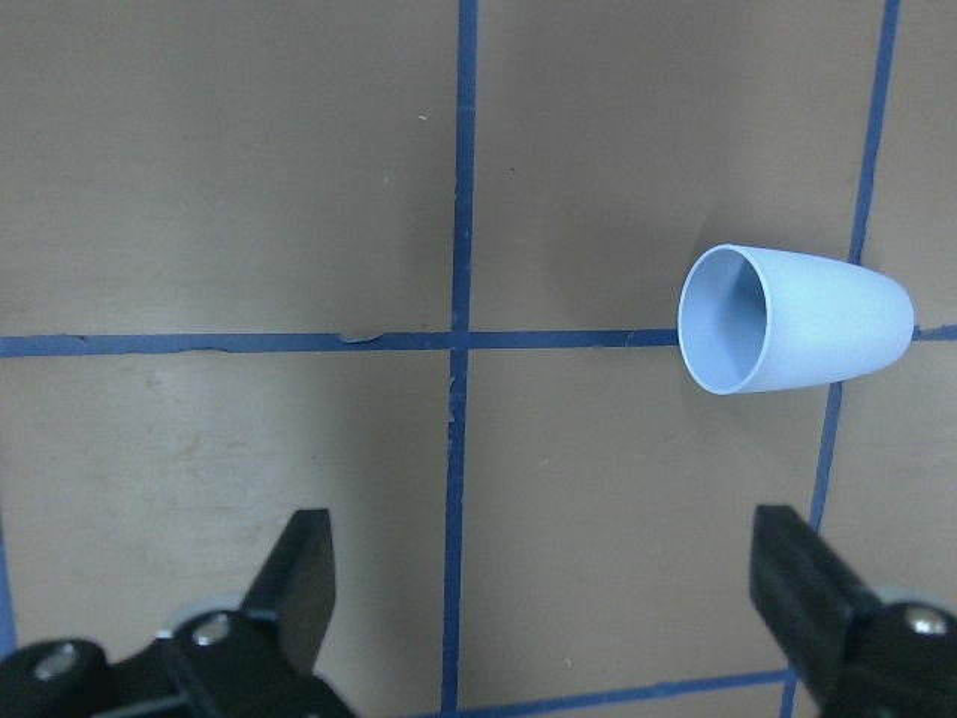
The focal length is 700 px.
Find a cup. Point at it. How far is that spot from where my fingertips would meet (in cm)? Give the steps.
Where the fingertips would meet: at (540, 526), depth ≈ 15.9 cm
Cup: at (772, 320), depth ≈ 33.4 cm
Ahead = object depth - fingertip depth = 33.4 - 15.9 = 17.5 cm
Right of the fingertips ≈ 12.3 cm
Down from the fingertips ≈ -5.6 cm
Straight-line distance = sqrt(ahead^2 + right^2 + down^2) = sqrt(17.5^2 + 12.3^2 + (-5.6)^2) = 22.1 cm
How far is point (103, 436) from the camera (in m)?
0.360
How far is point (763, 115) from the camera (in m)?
0.393
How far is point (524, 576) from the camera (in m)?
0.427
